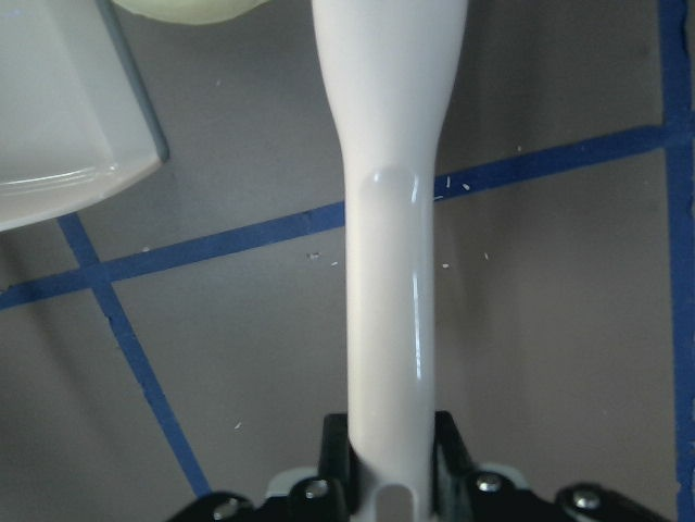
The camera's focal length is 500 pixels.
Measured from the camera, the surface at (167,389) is 24.1 centimeters away.
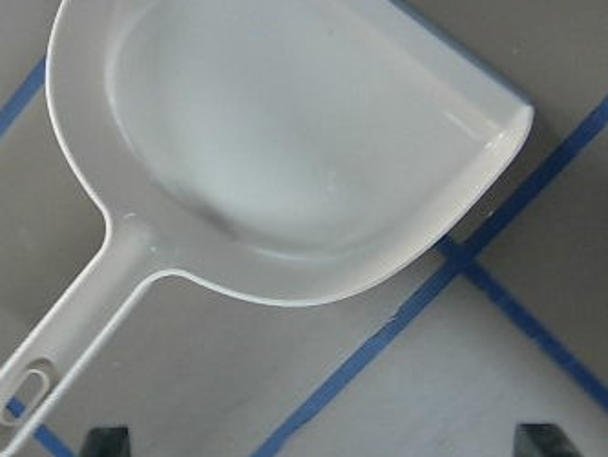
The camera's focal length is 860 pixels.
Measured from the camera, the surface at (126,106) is 45.8 centimeters away.
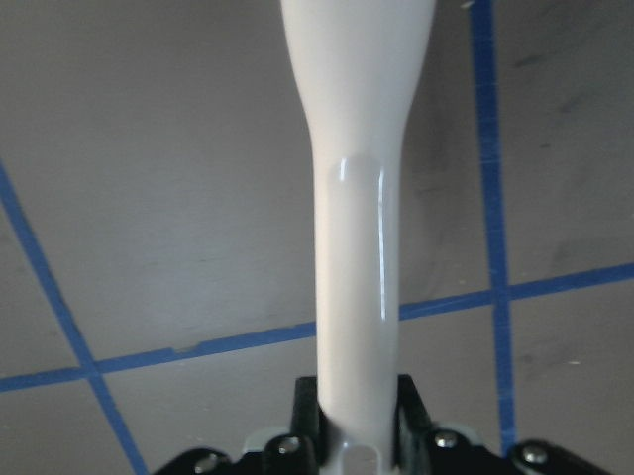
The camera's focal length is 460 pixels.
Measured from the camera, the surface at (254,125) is 22.0 centimeters away.
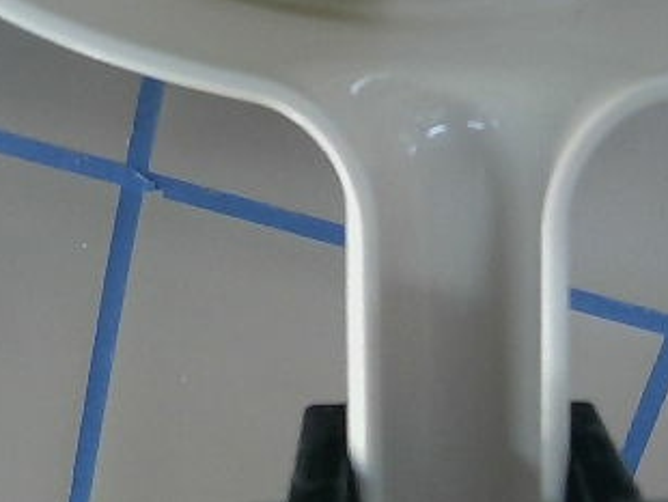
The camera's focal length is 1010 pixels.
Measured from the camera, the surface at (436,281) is 13.8 centimeters away.
